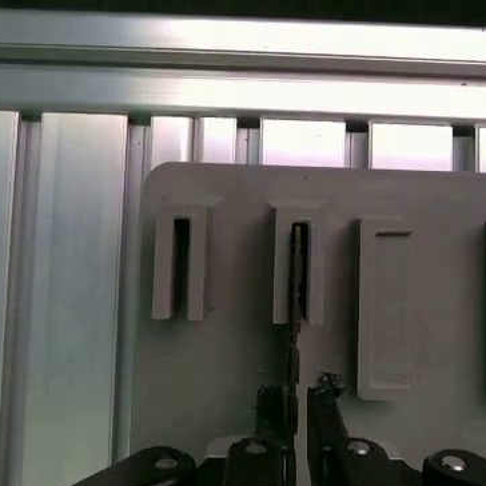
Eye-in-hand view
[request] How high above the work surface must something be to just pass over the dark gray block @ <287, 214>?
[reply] It reaches 0.030m.
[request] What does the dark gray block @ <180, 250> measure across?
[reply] Maybe 0.016m.
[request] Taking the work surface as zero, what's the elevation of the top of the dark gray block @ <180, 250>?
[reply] It reaches 0.030m.
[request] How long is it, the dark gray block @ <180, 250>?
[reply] Roughly 0.033m.
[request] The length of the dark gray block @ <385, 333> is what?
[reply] 0.058m end to end.
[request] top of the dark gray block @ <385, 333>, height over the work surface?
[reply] It reaches 0.019m.
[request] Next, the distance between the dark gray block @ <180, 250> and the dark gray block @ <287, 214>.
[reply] Straight line: 0.035m.
